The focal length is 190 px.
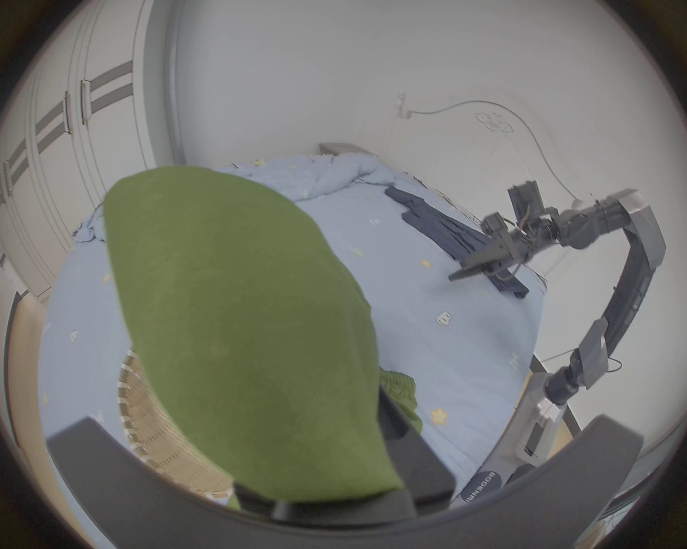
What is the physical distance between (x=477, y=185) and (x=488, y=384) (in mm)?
1015

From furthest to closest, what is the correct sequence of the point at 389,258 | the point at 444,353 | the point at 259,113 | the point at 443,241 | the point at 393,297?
1. the point at 259,113
2. the point at 443,241
3. the point at 389,258
4. the point at 393,297
5. the point at 444,353

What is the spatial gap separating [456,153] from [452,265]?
786mm

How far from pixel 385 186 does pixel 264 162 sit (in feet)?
2.131

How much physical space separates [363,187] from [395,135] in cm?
68.9

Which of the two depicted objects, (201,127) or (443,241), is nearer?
(443,241)

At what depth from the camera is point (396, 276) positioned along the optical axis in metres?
0.493

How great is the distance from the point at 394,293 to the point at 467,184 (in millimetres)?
937

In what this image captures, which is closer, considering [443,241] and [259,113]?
[443,241]

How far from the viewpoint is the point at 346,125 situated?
56.54 inches

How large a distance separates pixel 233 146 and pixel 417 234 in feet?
4.804

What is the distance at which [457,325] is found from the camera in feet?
1.372

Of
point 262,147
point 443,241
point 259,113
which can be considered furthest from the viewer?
point 262,147

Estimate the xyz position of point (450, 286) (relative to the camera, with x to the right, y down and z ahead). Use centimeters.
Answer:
(32.4, 3.7, 51.1)

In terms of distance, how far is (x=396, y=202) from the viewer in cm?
82.6

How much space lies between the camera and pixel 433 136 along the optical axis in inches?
36.33

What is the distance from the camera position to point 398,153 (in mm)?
1183

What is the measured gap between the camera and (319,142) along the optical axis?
145.0 cm

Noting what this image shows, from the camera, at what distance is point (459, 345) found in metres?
0.380

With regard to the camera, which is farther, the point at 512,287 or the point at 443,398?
the point at 512,287

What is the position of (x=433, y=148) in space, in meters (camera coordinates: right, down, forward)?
(0.578, -0.799, 0.961)

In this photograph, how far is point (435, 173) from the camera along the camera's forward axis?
40.74 inches

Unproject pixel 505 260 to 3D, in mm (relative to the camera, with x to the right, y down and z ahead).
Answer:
(242, -21, 219)
